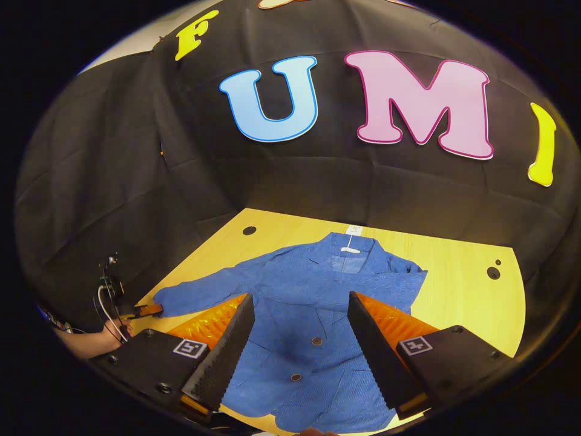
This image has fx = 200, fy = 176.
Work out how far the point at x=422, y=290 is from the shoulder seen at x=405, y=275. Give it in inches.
2.6
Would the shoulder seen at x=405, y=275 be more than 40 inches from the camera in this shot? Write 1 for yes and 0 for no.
0
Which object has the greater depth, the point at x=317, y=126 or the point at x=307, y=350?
point at x=317, y=126
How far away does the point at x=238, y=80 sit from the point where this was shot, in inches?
17.2
